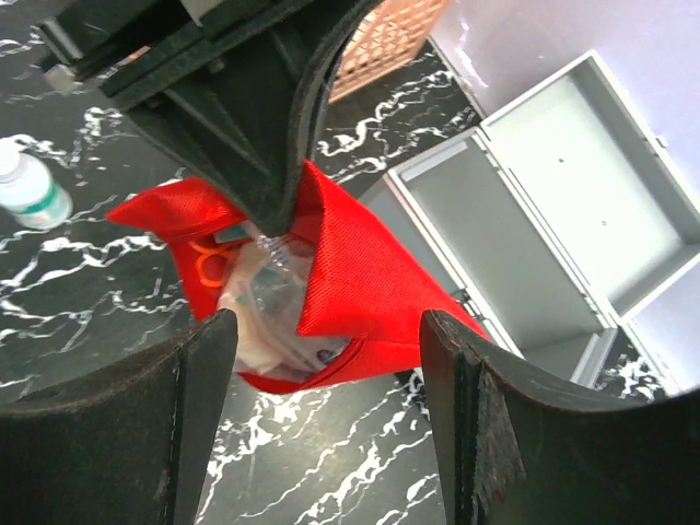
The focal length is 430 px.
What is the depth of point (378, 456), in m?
0.45
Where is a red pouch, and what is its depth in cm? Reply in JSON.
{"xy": [370, 292], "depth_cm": 17.2}
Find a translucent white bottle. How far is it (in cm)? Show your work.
Position in the image: (39, 205)
Endpoints: (5, 208), (45, 166)
Size in the image = √((45 − 5)² + (208 − 166)²) = 58 px
Real size ≈ 4.5 cm
Distance = focal length × real size / size in the image = 430 × 4.5 / 58 = 33.4 cm
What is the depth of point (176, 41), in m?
0.12
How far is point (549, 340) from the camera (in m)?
0.49
